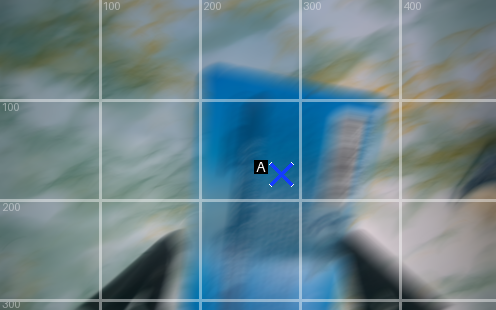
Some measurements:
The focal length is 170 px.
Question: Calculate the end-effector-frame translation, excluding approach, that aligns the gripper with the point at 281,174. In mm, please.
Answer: Right: 12 mm, up: 41 mm

